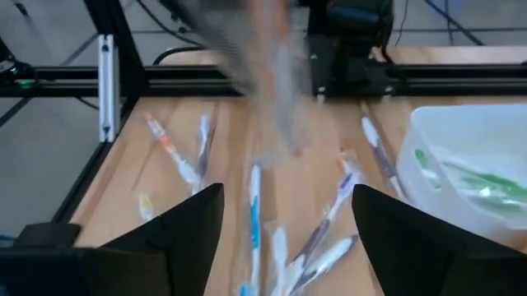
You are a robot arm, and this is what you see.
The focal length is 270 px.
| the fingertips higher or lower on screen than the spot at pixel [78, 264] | higher |
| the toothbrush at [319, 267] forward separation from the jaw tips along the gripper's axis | 10.0 cm |
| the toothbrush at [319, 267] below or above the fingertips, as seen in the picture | below |
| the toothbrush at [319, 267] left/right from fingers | 4.2 cm right |
